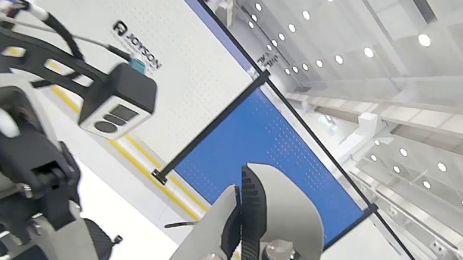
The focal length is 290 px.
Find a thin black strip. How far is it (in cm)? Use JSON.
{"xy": [262, 79], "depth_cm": 160.2}
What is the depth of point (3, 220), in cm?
13.3
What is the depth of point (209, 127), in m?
1.69
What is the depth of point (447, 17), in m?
3.68
